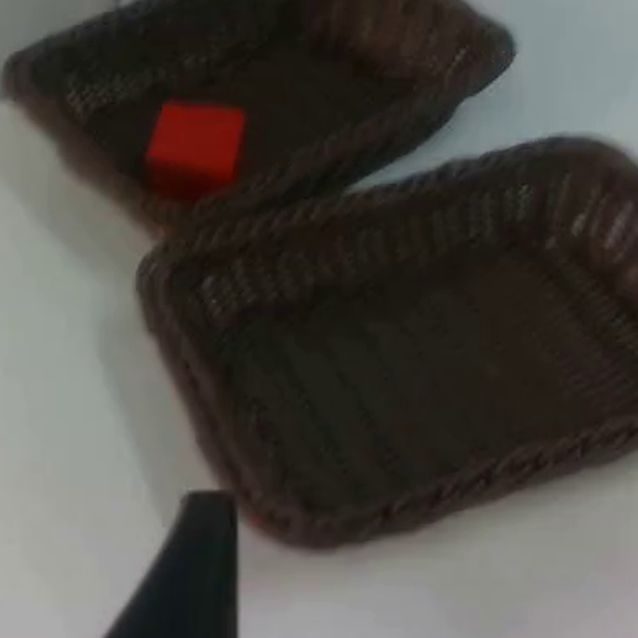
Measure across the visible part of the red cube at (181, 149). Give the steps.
True size ~ 5.1 cm
Endpoints: (149, 144), (237, 158)
Apparent size = sqrt((237 - 149)**2 + (158 - 144)**2) = 89 px
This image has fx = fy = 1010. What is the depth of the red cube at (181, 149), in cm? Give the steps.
Distance = focal length * true size / apparent size = 1010 * 5.1 / 89 = 57.9 cm
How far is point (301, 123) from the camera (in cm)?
66.9
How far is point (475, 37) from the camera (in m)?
0.660
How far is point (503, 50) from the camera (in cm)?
64.0
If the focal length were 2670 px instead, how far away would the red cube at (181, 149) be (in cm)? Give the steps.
Distance = focal length * true size / apparent size = 2670 * 5.1 / 89 = 153.0 cm
